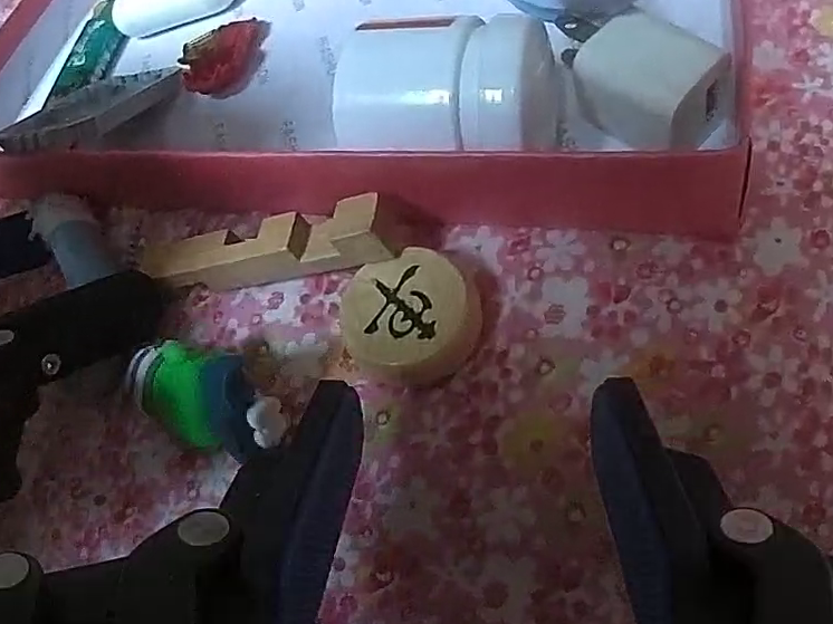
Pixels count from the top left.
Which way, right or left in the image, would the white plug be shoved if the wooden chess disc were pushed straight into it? Right.
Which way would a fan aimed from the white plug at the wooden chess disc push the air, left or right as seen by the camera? Left.
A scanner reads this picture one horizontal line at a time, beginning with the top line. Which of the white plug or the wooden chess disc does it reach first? The white plug.
